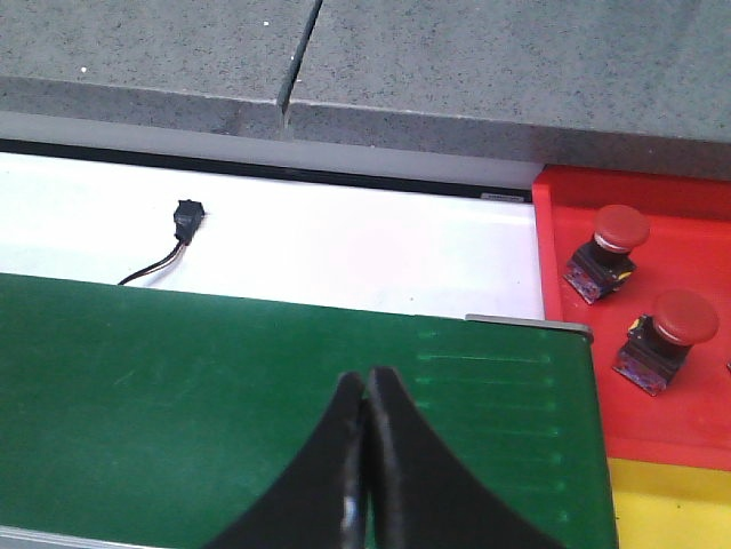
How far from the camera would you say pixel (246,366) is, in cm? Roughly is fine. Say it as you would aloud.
Thirty-three centimetres.
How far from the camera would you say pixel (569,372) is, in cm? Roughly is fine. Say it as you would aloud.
Thirty-three centimetres.
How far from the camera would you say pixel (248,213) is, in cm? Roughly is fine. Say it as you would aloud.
Fifty centimetres.
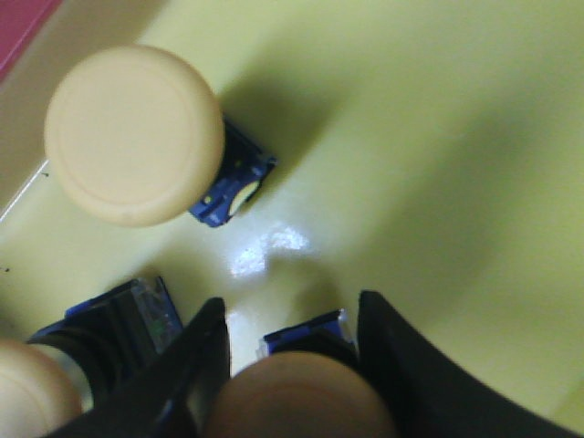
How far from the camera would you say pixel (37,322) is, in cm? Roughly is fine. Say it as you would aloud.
Eighteen centimetres.
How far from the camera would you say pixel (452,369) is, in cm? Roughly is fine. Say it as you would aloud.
Eight centimetres.
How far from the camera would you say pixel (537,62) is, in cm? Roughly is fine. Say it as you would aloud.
Sixteen centimetres.
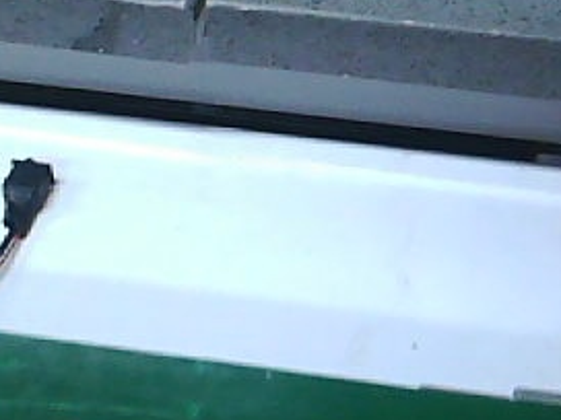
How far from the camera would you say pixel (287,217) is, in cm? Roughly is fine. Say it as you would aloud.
Fifty-one centimetres.
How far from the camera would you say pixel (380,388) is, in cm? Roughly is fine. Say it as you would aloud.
Thirty-seven centimetres.
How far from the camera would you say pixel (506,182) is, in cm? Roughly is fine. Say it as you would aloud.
Fifty-two centimetres.
